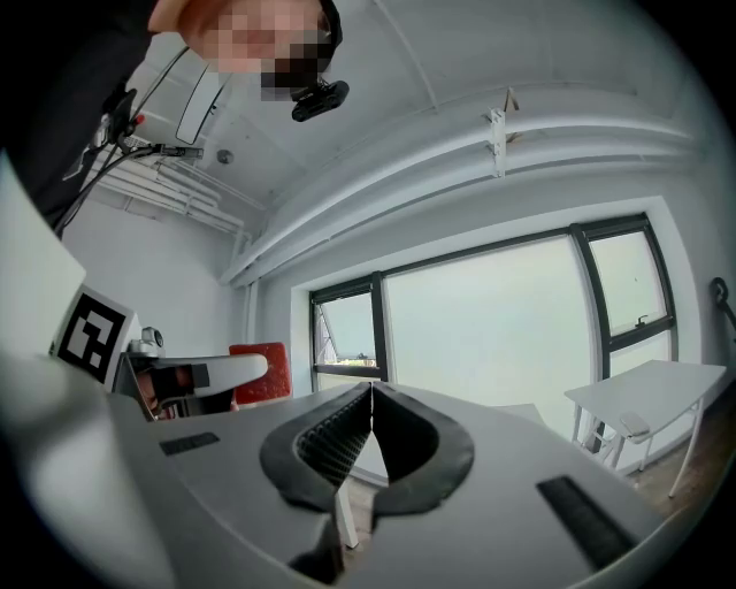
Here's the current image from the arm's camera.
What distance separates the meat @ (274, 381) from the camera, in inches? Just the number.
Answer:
5.9
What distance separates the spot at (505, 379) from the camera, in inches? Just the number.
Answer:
38.1
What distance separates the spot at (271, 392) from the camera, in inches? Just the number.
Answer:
5.6
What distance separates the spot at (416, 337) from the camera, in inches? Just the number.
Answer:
53.6
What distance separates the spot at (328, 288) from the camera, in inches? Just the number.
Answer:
72.9
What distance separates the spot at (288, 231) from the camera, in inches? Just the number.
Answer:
45.0
